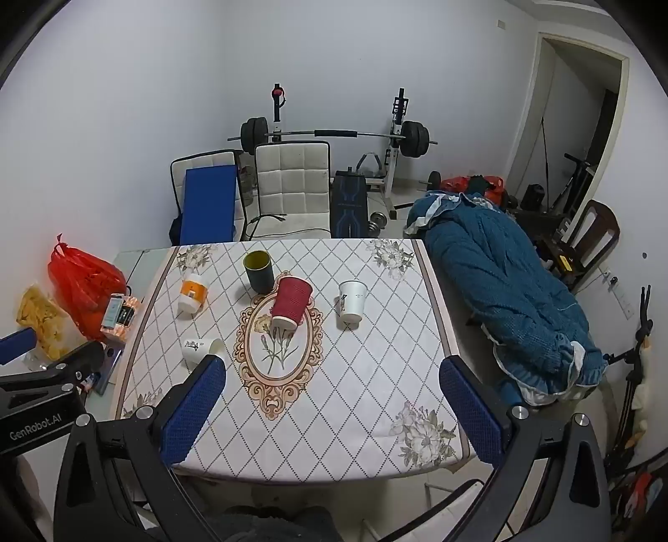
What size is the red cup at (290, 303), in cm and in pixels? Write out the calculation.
Actual size ≈ 12.4 cm
Edges: (283, 329), (298, 277)
Apparent size = sqrt((298 - 283)^2 + (329 - 277)^2) = 54 px
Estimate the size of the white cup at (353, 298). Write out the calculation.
Actual size ≈ 10.3 cm
Edges: (352, 323), (354, 280)
Apparent size = sqrt((354 - 352)^2 + (323 - 280)^2) = 43 px
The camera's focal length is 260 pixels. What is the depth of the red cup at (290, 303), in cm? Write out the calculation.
Depth = focal length * actual size / apparent size = 260 * 12.4 / 54 = 59.7 cm
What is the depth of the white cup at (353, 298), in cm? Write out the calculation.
Depth = focal length * actual size / apparent size = 260 * 10.3 / 43 = 62.3 cm
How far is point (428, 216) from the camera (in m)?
1.645
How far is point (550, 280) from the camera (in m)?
1.157
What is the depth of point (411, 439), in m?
0.441
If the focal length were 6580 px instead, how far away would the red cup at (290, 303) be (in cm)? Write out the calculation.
Depth = focal length * actual size / apparent size = 6580 * 12.4 / 54 = 1511.0 cm
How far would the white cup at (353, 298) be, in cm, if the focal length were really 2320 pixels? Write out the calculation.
Depth = focal length * actual size / apparent size = 2320 * 10.3 / 43 = 555.7 cm
